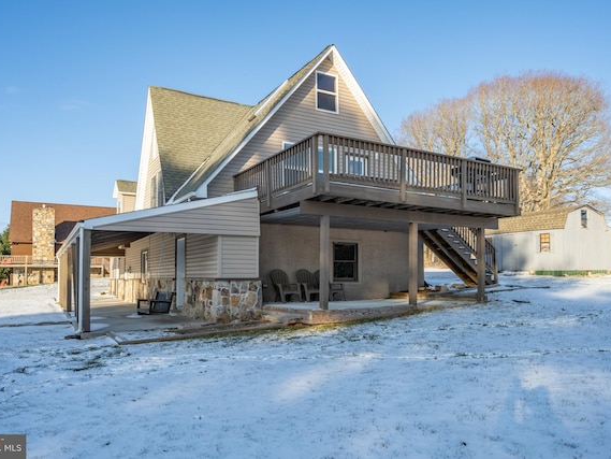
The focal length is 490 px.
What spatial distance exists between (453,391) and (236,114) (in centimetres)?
1534

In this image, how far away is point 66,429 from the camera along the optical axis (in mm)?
4273

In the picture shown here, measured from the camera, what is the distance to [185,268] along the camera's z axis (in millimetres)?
14125

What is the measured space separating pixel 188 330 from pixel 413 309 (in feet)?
17.6

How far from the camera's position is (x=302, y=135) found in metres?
14.5

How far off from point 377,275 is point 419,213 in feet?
12.0

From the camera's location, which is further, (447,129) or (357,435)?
(447,129)

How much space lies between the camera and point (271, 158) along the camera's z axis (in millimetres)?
11681

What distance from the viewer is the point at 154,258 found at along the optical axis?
1678cm

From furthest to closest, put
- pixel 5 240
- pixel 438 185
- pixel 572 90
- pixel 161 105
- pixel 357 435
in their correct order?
pixel 5 240 > pixel 572 90 > pixel 161 105 > pixel 438 185 > pixel 357 435

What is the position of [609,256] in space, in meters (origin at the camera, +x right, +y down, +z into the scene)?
(16.49, 1.46, 26.92)

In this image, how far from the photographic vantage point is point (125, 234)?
47.7 ft

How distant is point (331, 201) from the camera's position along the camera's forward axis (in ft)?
34.8

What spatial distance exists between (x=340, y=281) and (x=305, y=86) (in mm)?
5838

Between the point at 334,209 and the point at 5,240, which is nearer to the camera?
the point at 334,209

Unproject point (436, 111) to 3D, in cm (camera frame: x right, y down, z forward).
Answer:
(1010, -911, 3797)

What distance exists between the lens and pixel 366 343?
815 cm

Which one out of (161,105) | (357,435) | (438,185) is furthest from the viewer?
(161,105)

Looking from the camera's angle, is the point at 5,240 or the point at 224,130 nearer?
the point at 224,130

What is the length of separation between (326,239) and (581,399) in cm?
626

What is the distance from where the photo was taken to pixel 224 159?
42.8ft

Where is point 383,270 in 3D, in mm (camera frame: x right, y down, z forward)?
(2448, 1276, 15360)

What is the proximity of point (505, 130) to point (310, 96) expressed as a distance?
25065mm
